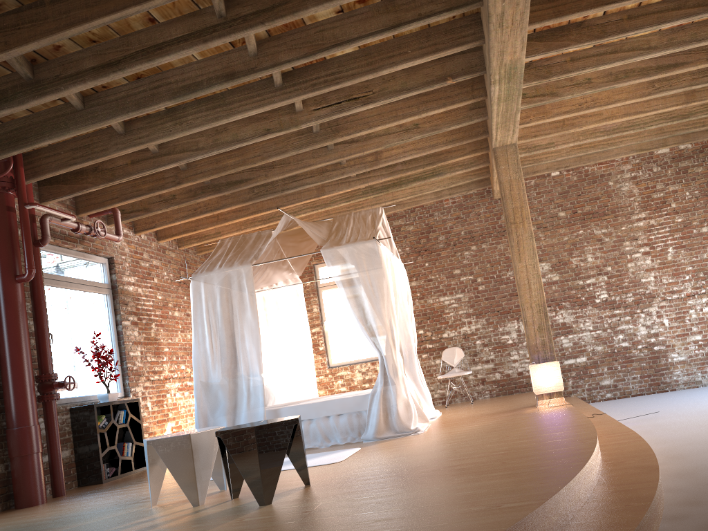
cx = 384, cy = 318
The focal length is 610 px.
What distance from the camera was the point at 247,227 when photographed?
368 inches

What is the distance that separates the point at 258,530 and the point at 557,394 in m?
4.73

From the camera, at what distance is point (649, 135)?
889cm

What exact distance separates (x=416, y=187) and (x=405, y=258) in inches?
48.0

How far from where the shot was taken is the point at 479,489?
321cm

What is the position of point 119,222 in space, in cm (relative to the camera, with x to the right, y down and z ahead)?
(-321, -116, 738)

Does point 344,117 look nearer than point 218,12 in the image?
No

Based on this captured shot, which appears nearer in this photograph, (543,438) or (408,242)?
(543,438)

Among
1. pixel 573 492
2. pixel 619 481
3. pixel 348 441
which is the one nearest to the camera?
pixel 573 492

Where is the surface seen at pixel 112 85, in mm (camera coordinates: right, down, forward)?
(-2327, -1985, 5198)

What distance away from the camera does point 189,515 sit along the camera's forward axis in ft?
12.5

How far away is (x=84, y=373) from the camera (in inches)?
277

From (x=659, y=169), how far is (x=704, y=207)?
34.9 inches

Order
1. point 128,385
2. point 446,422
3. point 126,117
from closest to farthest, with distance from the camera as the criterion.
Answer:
point 126,117
point 446,422
point 128,385

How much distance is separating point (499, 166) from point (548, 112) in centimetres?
96

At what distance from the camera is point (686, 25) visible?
19.9 feet

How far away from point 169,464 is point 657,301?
7777mm

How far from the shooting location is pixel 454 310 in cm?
991

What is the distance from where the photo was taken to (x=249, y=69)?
501cm

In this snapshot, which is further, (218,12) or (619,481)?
(218,12)

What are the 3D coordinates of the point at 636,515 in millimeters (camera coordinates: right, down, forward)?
(1187, 926, 2862)

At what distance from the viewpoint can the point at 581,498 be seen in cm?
318

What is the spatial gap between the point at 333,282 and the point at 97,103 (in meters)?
5.53
